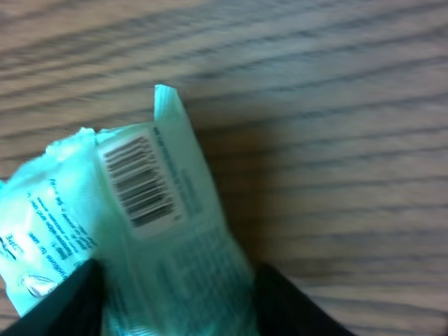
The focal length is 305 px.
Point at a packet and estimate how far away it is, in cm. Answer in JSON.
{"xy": [77, 214], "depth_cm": 8.9}
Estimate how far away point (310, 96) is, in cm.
9.9
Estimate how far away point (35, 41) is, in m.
0.11
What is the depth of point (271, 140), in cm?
10.2
